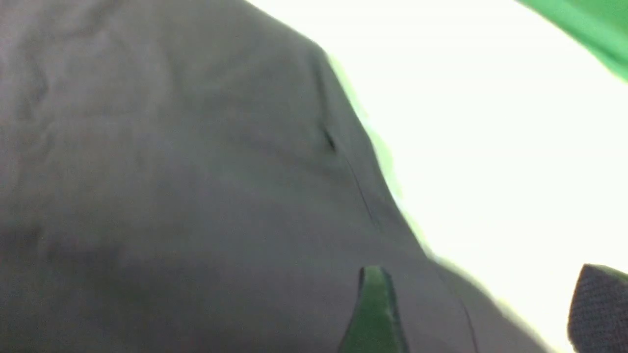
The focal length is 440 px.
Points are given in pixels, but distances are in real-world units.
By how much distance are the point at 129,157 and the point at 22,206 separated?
0.077m

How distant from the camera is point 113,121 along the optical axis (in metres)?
0.317

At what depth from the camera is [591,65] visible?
13.73 inches

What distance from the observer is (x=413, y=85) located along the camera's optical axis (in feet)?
1.106

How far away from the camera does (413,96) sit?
336mm

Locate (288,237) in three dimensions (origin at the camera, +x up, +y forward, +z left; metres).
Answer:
(-0.036, 0.305, 0.024)

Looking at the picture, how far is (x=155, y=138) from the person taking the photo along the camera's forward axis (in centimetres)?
31.5

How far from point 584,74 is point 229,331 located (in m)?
0.325

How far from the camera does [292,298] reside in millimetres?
298

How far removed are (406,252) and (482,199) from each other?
6.8 cm

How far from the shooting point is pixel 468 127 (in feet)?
1.094

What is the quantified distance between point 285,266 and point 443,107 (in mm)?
166

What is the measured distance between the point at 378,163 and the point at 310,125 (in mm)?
56

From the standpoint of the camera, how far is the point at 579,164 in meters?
0.333

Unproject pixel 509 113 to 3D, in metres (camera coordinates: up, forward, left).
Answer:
(0.054, 0.338, -0.140)

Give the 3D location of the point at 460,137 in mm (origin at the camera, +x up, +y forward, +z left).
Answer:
(35, 332, -102)

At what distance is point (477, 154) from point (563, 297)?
11.6 centimetres

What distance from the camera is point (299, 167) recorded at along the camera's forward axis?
0.315 m
